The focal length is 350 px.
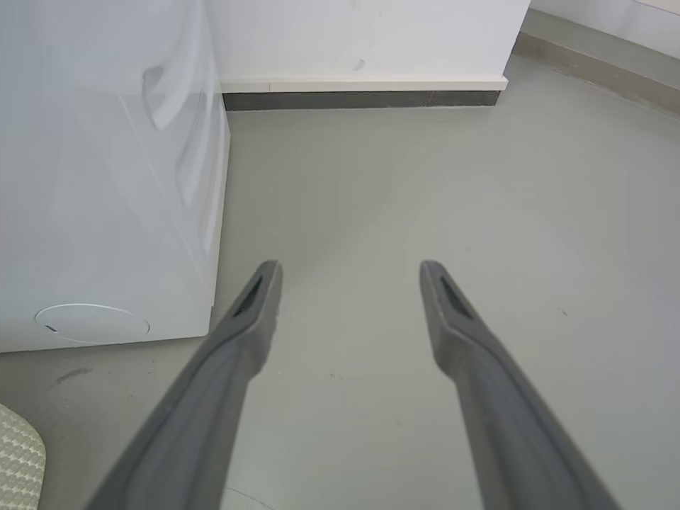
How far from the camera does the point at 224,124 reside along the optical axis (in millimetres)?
748

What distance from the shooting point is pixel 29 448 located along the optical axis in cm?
35.6

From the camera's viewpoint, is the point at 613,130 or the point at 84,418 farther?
the point at 613,130

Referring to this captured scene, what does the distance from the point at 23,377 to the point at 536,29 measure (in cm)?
156.8

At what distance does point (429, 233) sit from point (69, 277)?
52.5cm

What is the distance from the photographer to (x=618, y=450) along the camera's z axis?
0.427 metres

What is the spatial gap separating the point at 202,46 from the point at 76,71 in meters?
0.441

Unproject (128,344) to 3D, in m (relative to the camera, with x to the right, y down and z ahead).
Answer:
(-0.294, 0.124, 0.486)

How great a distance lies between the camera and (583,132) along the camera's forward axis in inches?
33.90

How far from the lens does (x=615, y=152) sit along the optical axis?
2.671ft

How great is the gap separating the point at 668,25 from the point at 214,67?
1400 mm

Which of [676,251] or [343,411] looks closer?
[343,411]

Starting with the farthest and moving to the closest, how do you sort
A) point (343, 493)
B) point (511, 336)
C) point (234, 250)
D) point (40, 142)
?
point (234, 250), point (511, 336), point (343, 493), point (40, 142)

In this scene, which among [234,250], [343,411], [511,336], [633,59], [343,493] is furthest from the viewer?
[633,59]

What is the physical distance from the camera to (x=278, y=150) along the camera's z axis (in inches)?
30.33

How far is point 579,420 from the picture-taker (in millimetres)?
446

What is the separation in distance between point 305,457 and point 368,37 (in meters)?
0.795

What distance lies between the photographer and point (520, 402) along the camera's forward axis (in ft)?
0.221

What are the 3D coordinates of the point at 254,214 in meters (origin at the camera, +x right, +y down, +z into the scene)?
(-0.158, -0.075, 0.651)

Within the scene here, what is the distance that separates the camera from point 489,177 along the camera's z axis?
2.426 feet

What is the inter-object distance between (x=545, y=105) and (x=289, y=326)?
35.96 inches

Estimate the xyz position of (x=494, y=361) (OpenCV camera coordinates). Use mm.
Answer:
(34, 23, 76)
